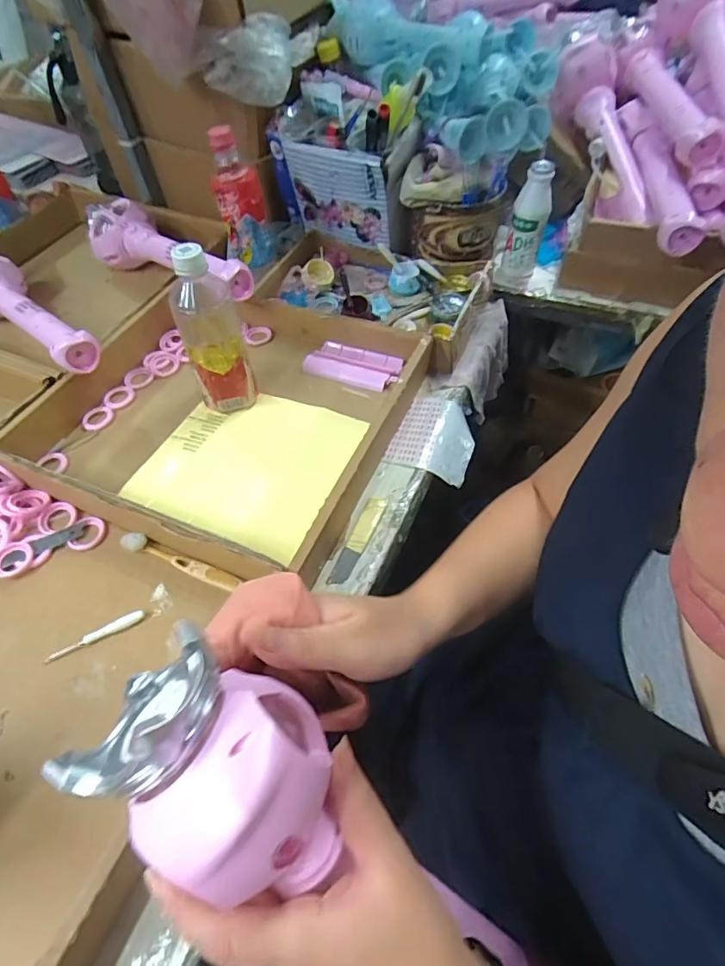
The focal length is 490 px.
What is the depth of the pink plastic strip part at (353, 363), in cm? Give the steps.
Edge pixels: (306, 356), (398, 378)
Physical span across the view ≈ 12.3 cm
Span in pixels = √((398 - 306)² + (378 - 356)²) = 95 px
Depth = focal length × physical span / span in pixels = 490 × 12.3 / 95 = 63.4 cm
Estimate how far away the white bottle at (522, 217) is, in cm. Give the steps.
Edge pixels: (545, 158), (507, 287)
Physical span across the view ≈ 19.1 cm
Span in pixels = √((545 - 507)² + (287 - 158)²) = 134 px
Depth = focal length × physical span / span in pixels = 490 × 19.1 / 134 = 69.8 cm
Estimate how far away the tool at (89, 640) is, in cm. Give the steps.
Edge pixels: (45, 663), (146, 612)
Physical span across the view ≈ 9.9 cm
Span in pixels = √((146 - 45)² + (663 - 612)²) = 113 px
Depth = focal length × physical span / span in pixels = 490 × 9.9 / 113 = 42.9 cm
